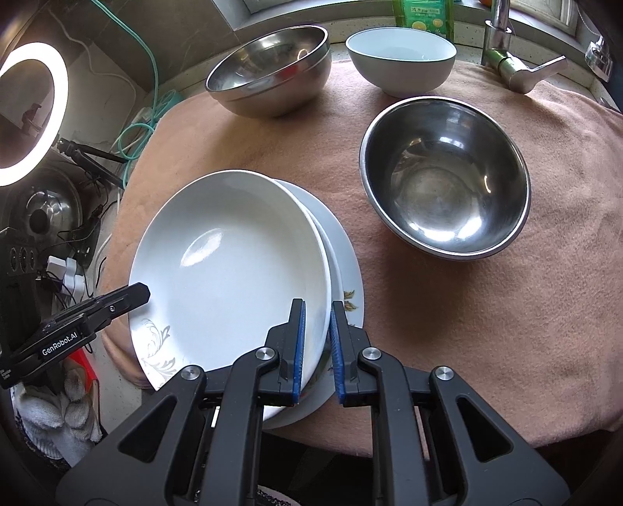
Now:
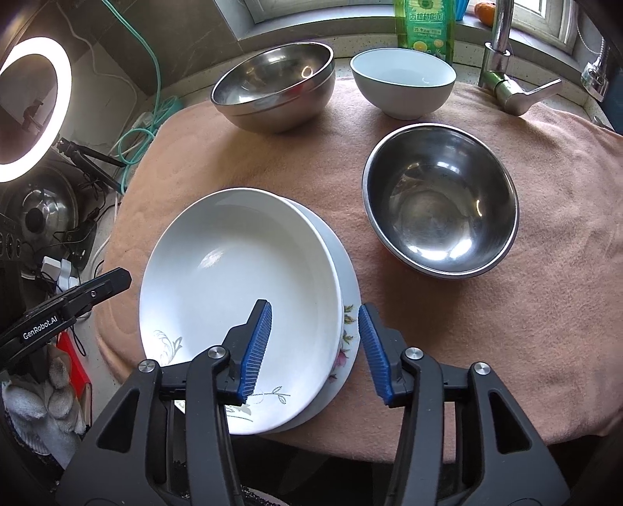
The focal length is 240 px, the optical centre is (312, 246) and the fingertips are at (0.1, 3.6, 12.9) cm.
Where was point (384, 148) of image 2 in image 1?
[382, 122]
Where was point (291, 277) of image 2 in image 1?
[286, 262]
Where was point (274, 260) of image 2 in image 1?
[268, 245]
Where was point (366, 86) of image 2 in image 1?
[363, 64]
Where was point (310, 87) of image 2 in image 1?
[304, 68]
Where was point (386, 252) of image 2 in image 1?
[389, 233]
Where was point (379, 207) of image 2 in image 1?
[380, 186]
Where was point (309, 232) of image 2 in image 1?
[299, 213]
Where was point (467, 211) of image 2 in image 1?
[474, 187]
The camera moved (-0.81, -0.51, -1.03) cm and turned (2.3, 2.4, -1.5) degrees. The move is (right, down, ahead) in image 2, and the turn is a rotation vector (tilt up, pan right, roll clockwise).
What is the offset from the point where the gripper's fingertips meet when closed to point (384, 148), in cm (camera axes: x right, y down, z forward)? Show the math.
In image 1: (382, 122)
Lens distortion: too large to triangulate
Depth by eye ~ 14.7 cm
Right of the camera ~ 4.9 cm
Down from the camera ~ -6.6 cm
Offset = (right, down, depth) - fingertips = (4.9, -6.6, 14.7) - (0.1, 3.6, 12.9) = (4.8, -10.2, 1.8) cm
Would closing now pinch that exact spot? no
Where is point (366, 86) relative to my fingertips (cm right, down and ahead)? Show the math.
In image 1: (363, 64)
Lens distortion: too large to triangulate
Depth by eye ~ 18.1 cm
Right of the camera ~ 5.0 cm
Down from the camera ~ -14.7 cm
Offset = (right, down, depth) - fingertips = (5.0, -14.7, 18.1) - (0.1, 3.6, 12.9) = (4.9, -18.3, 5.2) cm
Would closing now pinch that exact spot? no
